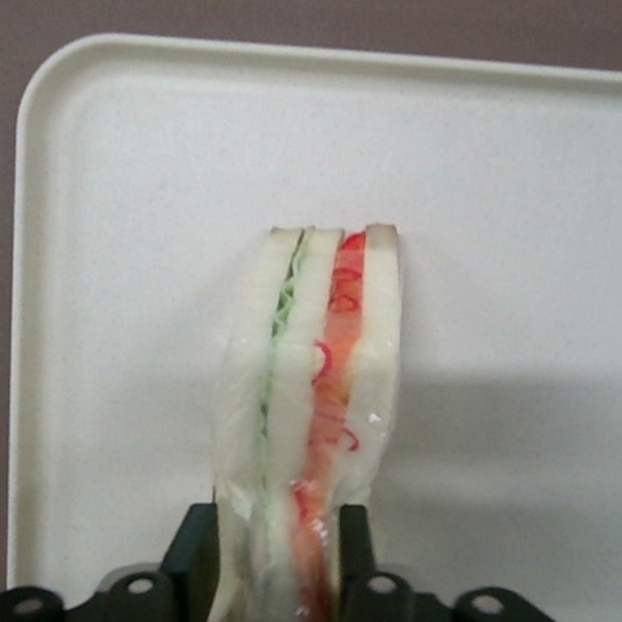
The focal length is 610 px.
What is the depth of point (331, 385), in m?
0.157
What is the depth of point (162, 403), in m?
0.226
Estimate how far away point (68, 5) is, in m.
0.216
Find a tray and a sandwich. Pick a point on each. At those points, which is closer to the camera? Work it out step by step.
Tray: pixel (605, 270), depth ≈ 22.2 cm
Sandwich: pixel (314, 370), depth ≈ 15.7 cm
Comparison: 15.7 < 22.2
Closer: sandwich
